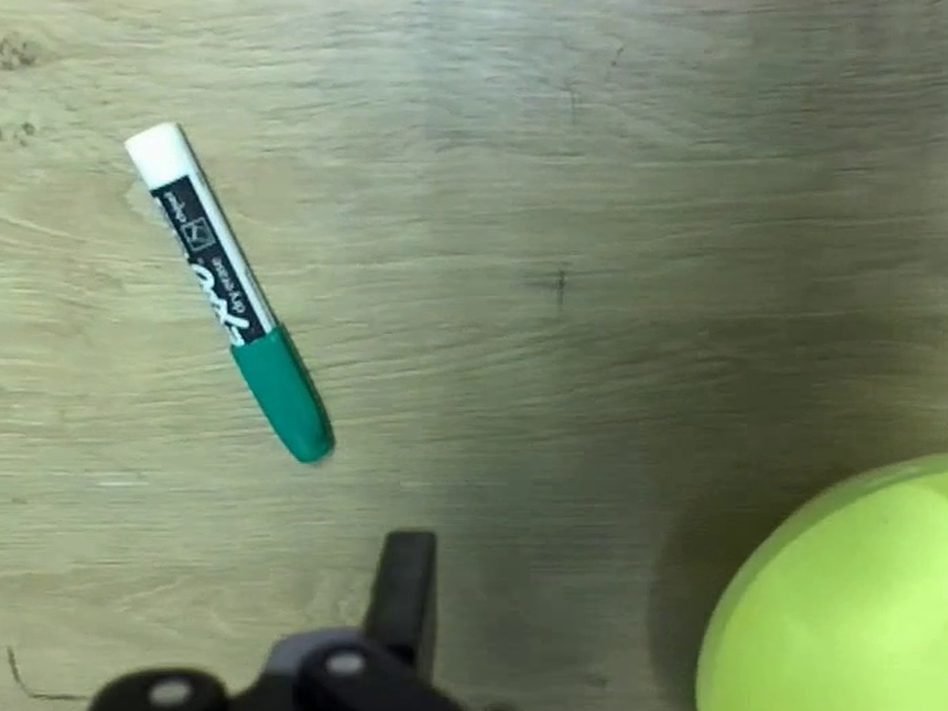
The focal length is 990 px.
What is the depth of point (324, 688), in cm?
11.1
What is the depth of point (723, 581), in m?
0.41
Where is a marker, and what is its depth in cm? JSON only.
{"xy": [158, 149], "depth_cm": 33.6}
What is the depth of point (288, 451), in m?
0.40
